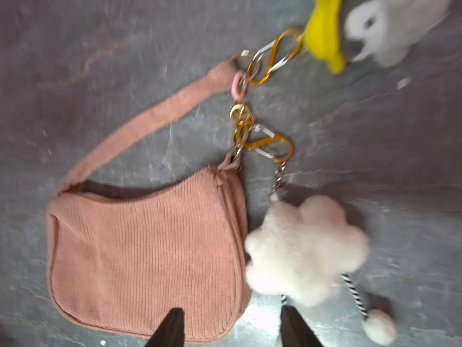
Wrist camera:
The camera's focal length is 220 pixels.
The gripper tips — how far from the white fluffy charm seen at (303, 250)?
8.4 centimetres
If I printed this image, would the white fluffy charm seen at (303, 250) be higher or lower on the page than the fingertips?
higher
